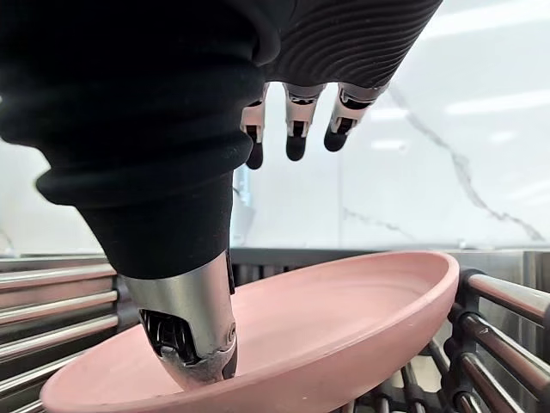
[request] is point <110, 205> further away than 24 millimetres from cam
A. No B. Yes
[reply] B.
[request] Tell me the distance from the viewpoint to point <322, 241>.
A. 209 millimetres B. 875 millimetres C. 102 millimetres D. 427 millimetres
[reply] D.
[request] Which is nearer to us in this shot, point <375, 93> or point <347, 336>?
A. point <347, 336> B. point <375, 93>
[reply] A.
